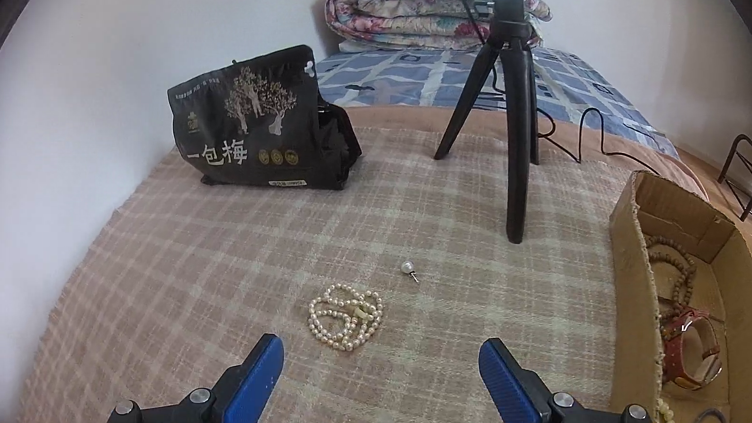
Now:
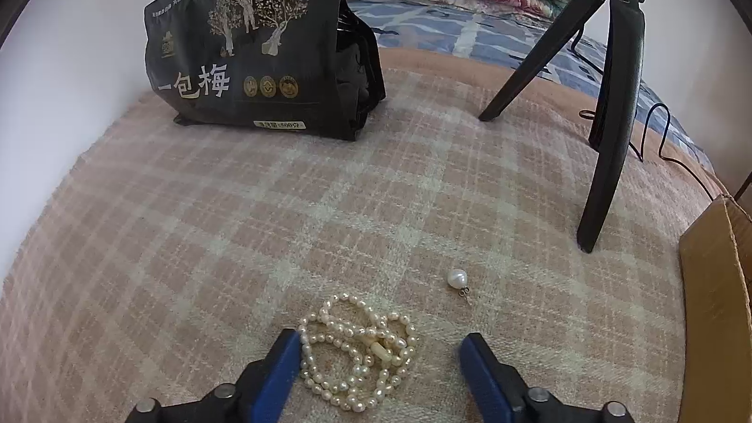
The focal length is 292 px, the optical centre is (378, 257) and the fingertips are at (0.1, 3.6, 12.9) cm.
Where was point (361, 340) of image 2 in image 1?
[348, 308]
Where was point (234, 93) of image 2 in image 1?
[251, 161]
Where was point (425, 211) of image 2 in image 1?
[388, 231]
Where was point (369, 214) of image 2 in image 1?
[352, 237]
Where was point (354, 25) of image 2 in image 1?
[329, 108]
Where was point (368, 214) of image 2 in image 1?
[351, 238]
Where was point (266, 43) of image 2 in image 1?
[271, 125]
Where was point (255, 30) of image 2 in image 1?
[262, 116]
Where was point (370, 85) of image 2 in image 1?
[349, 147]
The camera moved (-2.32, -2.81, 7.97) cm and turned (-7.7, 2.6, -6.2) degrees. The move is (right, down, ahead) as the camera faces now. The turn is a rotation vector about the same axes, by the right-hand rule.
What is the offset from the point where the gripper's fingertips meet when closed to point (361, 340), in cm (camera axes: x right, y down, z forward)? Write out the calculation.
In image 1: (348, 308)
Lens distortion: small
Corrected for the turn = (348, 308) rotated by (7.7, -2.6, 6.2) degrees = (332, 264)
Parallax in y = 264 - 340 = -76 px
Pixels from centre = 264 - 257 = 7 px
Depth = (focal length * move down - pixels from centre * move ahead) / parallax = (292 * (-2.81) - 7 * 7.97) / (-76) = (-820.52 - 55.79) / (-76) = -876.31 / (-76) = 11.5 cm
Right of the camera = (x - centre x) * depth / focal length = (361 - 378) * 11.5 / 292 = -0.7 cm
Down from the camera = (y - centre y) * depth / focal length = (340 - 257) * 11.5 / 292 = 3.3 cm
Offset = (right, down, depth) - fingertips = (-0.7, 3.3, 11.5) - (0.1, 3.6, 12.9) = (-0.8, -0.3, -1.4) cm
Between the fingers? yes
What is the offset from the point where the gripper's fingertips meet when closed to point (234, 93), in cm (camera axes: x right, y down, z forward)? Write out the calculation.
In image 1: (251, 161)
Lens distortion: too large to triangulate
Depth ~ 18.1 cm
Right of the camera ~ -11.3 cm
Down from the camera ~ -12.8 cm
Offset = (right, down, depth) - fingertips = (-11.3, -12.8, 18.1) - (0.1, 3.6, 12.9) = (-11.4, -16.4, 5.2) cm
Between the fingers? no
